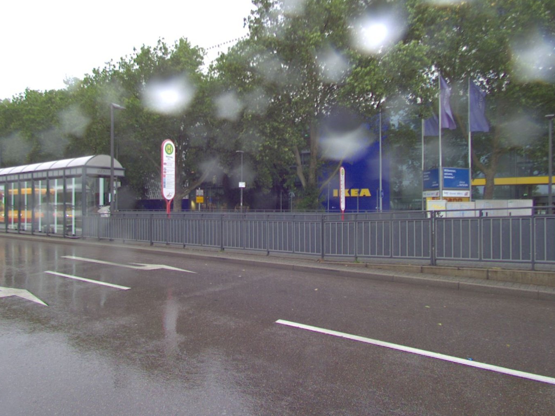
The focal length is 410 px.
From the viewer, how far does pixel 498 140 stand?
35.1 metres

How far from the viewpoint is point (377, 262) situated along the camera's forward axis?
26.9ft

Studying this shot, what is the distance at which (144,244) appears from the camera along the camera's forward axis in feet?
40.8

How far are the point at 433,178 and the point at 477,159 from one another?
5855 millimetres

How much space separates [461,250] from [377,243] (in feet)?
4.65

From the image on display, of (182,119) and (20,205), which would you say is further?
(182,119)

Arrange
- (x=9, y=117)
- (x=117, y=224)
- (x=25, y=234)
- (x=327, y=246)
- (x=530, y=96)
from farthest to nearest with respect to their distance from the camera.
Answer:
(x=9, y=117) → (x=530, y=96) → (x=25, y=234) → (x=117, y=224) → (x=327, y=246)

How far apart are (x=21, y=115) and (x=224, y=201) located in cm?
3121

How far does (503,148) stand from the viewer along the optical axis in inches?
1535

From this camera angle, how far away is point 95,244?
1297cm

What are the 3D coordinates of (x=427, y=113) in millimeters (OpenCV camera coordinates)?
(9710, -6015, 27866)

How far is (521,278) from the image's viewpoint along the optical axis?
6765mm

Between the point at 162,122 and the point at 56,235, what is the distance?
23.9 metres

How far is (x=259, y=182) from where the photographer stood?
49.2 m

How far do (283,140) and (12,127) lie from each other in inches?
1636

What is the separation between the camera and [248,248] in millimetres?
9897

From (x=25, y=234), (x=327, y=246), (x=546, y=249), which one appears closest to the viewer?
(x=546, y=249)

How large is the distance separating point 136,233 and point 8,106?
53.3 metres

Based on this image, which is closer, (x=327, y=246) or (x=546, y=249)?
(x=546, y=249)

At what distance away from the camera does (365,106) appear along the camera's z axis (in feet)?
90.6

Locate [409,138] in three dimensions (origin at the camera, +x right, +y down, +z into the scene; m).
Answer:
(11.19, -5.84, 36.53)

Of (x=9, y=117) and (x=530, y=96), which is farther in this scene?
(x=9, y=117)

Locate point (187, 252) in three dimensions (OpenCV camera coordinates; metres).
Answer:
(-2.35, 1.13, 10.39)
